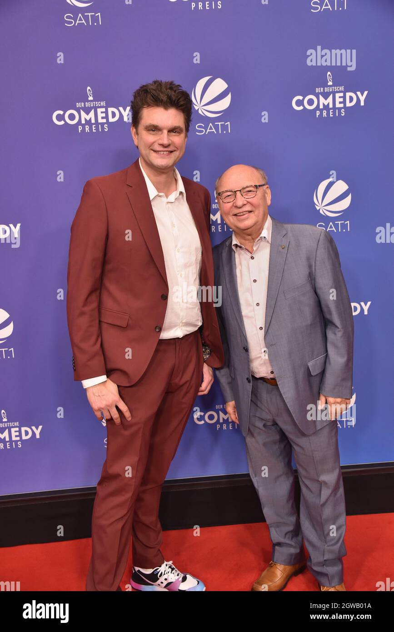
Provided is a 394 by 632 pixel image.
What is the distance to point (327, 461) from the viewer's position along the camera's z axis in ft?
7.61

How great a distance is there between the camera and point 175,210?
7.28 ft

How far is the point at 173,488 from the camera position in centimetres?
304

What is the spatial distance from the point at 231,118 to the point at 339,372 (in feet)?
4.93

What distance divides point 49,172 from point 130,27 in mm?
873

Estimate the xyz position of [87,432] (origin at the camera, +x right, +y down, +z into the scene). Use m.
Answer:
(-0.67, 0.71, 2.99)

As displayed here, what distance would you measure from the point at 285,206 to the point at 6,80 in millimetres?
1654

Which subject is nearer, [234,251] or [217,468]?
[234,251]

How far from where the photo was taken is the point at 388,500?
10.1ft

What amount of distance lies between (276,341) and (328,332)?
24cm

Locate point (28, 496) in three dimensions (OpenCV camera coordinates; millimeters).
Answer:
(-1028, 1101, 2988)

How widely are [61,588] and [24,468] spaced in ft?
2.42

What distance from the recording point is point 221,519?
3066 mm

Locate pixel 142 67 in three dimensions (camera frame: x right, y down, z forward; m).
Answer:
(-0.29, -1.33, 2.62)

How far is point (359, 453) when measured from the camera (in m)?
3.12

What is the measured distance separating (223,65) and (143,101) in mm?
852

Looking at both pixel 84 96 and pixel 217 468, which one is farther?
pixel 217 468

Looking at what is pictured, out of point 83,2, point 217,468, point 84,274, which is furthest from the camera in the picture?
point 217,468

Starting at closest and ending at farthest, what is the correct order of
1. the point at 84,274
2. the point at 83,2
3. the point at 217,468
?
the point at 84,274, the point at 83,2, the point at 217,468

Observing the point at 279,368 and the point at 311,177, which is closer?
the point at 279,368

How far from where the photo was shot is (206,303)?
2.31 m

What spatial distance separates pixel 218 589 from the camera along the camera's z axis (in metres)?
2.54

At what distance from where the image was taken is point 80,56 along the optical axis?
2.60 m
